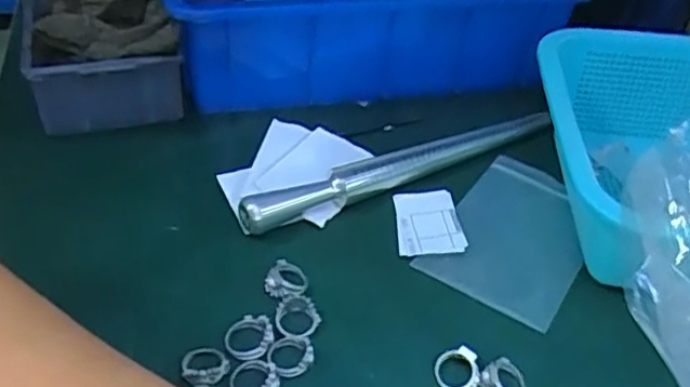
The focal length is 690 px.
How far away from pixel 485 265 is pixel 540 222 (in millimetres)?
55

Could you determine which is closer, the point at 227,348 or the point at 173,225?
the point at 227,348

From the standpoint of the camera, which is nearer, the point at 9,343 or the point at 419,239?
the point at 9,343

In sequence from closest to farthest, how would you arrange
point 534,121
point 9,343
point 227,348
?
point 9,343 < point 227,348 < point 534,121

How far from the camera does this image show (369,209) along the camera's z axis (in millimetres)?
421

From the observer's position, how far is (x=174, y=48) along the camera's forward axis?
1.433 feet

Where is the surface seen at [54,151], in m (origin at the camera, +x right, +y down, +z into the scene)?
(-0.205, -0.029, 0.486)

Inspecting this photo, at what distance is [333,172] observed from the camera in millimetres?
408

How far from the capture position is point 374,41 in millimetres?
475

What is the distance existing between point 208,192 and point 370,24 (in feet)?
0.518

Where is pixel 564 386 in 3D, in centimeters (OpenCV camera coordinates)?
(10.6, 9.3, 33.1)

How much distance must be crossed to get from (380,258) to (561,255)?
105 mm

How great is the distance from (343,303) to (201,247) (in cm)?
8.8

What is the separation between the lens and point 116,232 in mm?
426

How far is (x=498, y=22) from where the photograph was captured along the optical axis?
1.573 feet

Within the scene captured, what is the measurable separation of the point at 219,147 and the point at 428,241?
153 mm

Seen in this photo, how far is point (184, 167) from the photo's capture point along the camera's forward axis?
1.440 feet

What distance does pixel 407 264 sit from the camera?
386 mm

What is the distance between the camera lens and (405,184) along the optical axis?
1.415ft

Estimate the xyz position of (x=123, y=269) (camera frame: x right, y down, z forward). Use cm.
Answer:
(-12.8, 4.4, 39.8)

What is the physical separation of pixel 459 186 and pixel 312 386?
0.557 ft

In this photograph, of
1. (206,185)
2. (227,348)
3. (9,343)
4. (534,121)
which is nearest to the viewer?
(9,343)

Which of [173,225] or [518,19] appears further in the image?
[518,19]
